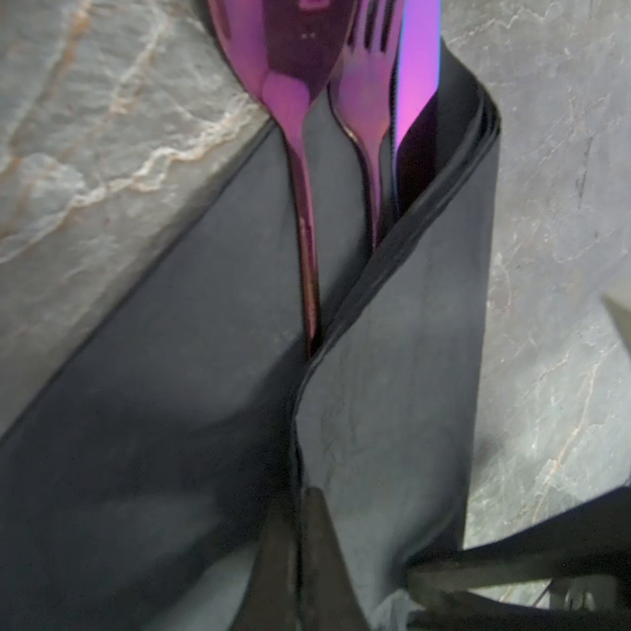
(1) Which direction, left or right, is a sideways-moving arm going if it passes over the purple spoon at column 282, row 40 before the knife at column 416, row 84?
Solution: right
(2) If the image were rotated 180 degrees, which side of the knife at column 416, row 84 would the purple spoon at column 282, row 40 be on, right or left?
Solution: right
